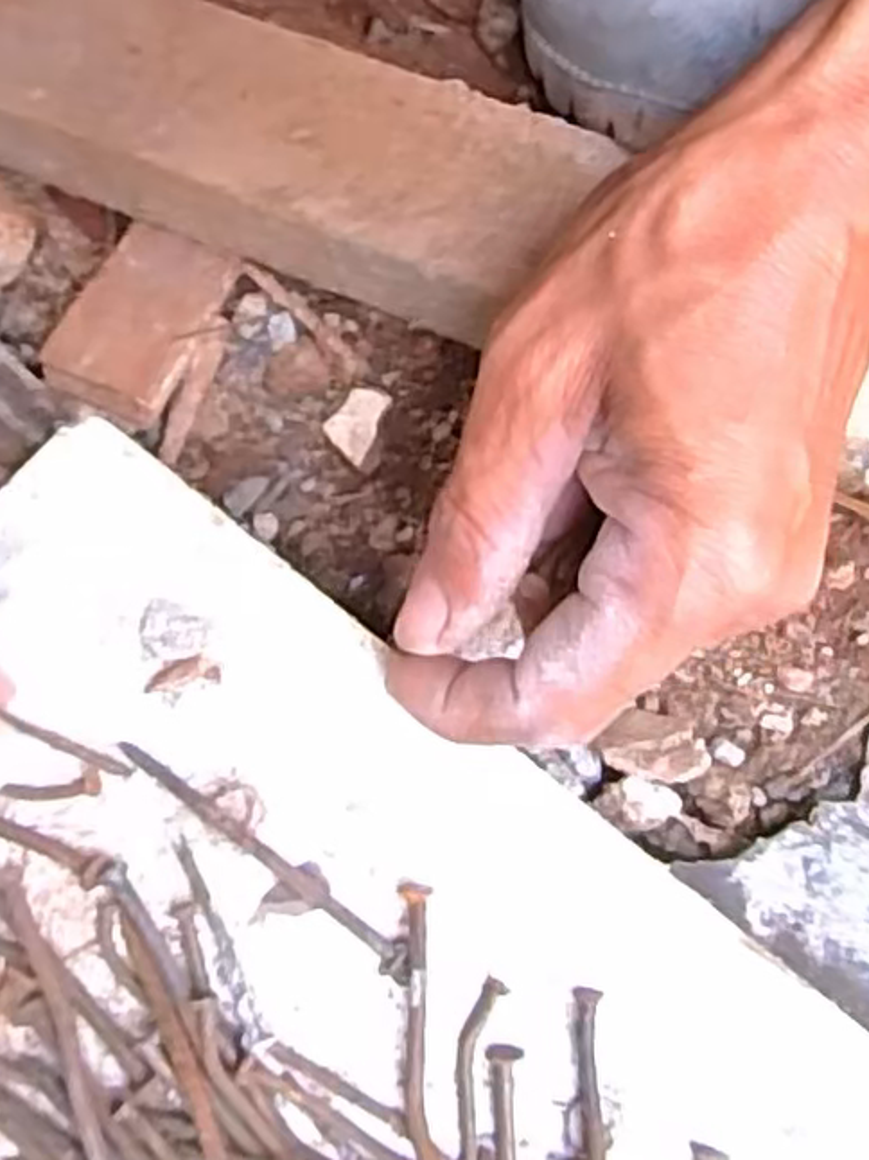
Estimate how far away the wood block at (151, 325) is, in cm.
32.2
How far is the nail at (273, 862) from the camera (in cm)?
24.6
